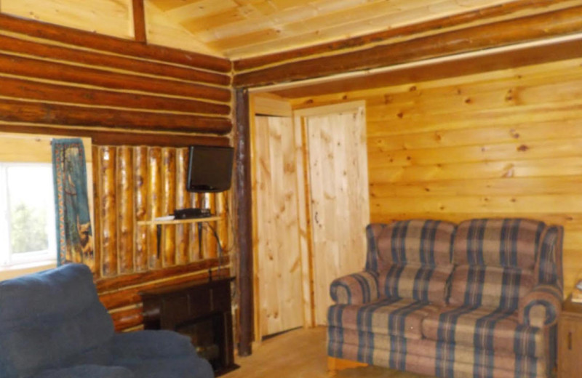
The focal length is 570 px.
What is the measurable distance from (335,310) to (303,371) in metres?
0.55

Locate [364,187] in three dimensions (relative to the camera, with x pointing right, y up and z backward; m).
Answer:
(0.66, 0.01, -5.19)

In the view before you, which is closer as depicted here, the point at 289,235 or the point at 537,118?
the point at 537,118

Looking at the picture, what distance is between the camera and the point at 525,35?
3322mm

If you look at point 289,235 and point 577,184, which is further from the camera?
point 289,235

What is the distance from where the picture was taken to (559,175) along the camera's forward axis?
164 inches

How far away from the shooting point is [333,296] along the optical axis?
13.9ft

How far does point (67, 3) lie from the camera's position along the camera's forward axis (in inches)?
146

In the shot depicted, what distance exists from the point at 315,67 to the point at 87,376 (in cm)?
267

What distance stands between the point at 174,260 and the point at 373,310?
5.04ft

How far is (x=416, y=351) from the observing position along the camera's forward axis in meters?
3.81

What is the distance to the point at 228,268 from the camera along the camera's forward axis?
15.8ft

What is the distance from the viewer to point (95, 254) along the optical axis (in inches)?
152

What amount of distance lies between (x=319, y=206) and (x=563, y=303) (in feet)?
8.05

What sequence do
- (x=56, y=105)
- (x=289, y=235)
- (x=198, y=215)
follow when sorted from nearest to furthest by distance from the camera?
(x=56, y=105), (x=198, y=215), (x=289, y=235)

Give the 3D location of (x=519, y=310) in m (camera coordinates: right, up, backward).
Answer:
(1.43, -0.76, -3.56)

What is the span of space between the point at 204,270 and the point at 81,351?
5.35ft

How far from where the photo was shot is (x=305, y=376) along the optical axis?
13.7ft

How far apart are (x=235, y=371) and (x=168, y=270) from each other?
0.93 m

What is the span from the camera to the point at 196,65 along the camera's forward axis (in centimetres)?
450

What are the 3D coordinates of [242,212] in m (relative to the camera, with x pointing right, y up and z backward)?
(-0.40, -0.20, -4.78)

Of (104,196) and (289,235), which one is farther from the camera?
(289,235)

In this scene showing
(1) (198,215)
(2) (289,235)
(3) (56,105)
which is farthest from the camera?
(2) (289,235)
